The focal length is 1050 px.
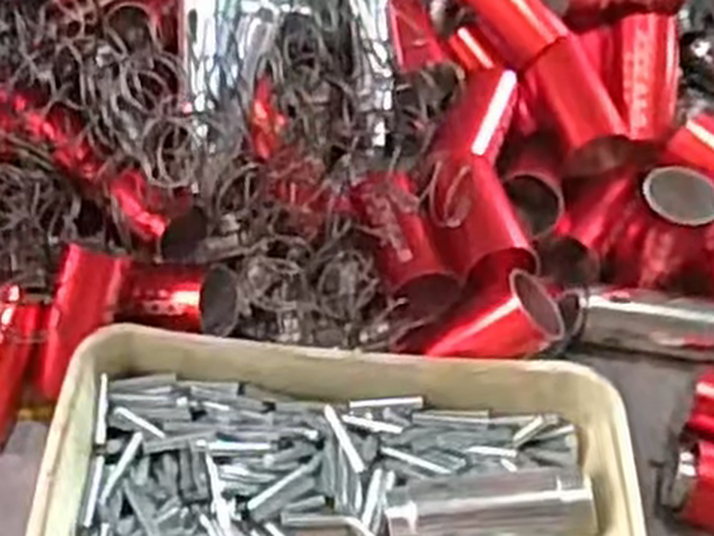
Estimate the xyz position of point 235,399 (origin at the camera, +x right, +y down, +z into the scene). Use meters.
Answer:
(-0.048, 0.051, 0.410)

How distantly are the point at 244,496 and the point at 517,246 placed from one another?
0.470 ft

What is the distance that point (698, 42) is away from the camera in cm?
55.8

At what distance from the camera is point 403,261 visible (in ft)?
1.400

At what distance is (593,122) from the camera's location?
48.5cm

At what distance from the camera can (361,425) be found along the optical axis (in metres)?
0.411

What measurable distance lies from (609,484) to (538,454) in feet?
0.124

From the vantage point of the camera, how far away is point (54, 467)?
0.358 meters

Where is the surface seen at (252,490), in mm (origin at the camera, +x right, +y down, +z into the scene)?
(-40, 84, 395)

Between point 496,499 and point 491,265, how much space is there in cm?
9.2

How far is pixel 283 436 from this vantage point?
1.343 feet

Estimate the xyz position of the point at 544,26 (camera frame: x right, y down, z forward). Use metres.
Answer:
(0.084, -0.112, 0.503)

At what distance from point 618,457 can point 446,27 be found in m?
0.242

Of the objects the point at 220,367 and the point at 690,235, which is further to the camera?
the point at 690,235

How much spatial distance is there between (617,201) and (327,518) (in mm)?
202

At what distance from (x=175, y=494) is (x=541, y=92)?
0.830 ft

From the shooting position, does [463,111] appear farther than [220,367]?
Yes

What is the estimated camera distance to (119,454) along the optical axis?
15.29 inches

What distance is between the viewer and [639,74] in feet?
1.640

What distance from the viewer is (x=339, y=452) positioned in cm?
40.6
